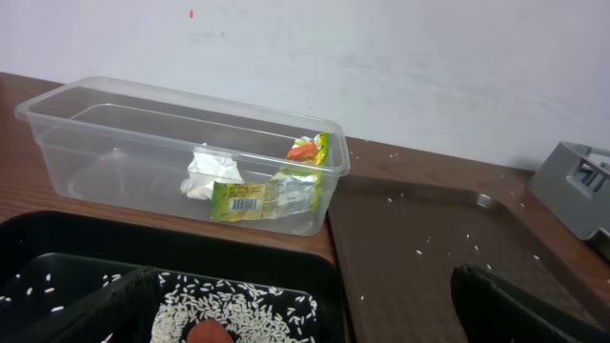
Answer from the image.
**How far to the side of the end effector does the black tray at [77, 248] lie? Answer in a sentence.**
In the left-right direction, the black tray at [77, 248] is displaced from the claw by 203 millimeters left.

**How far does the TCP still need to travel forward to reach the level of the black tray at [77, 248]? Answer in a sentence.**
The axial distance from the jaws to the black tray at [77, 248] is 142 millimeters.

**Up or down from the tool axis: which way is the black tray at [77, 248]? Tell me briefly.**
It's down.

